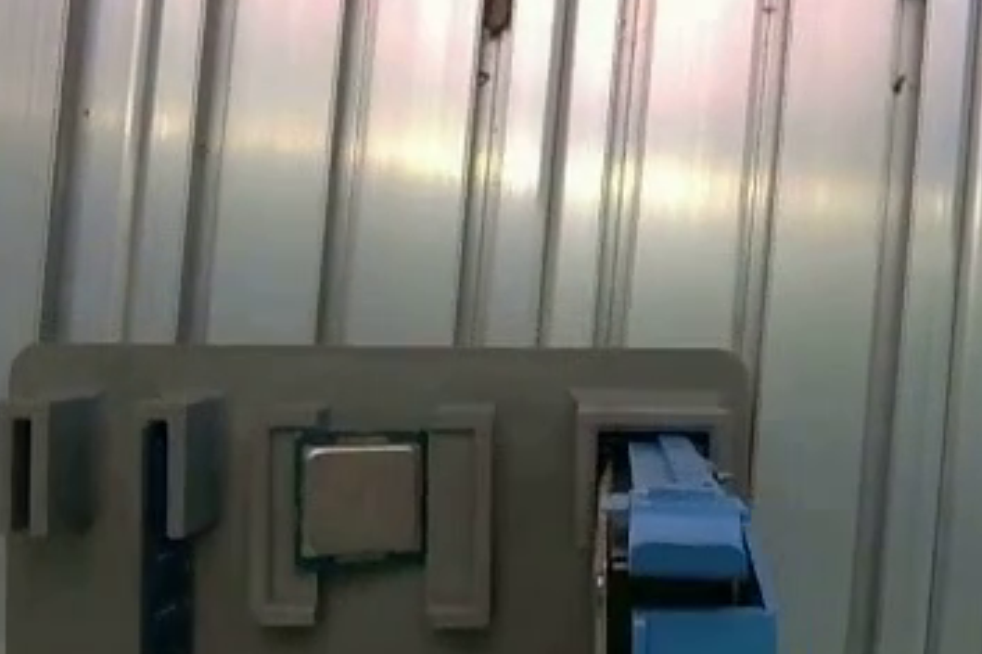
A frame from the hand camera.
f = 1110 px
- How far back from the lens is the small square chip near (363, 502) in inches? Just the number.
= 11.8
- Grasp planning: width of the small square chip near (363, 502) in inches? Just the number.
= 1.2
